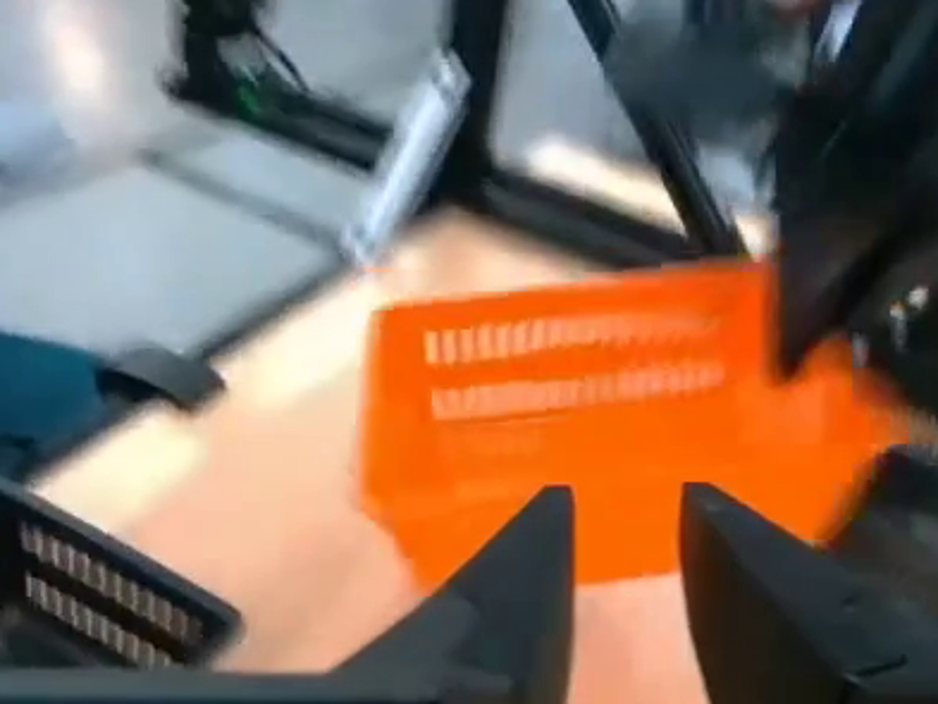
end effector tip to the orange basket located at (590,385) distance: 165 mm.
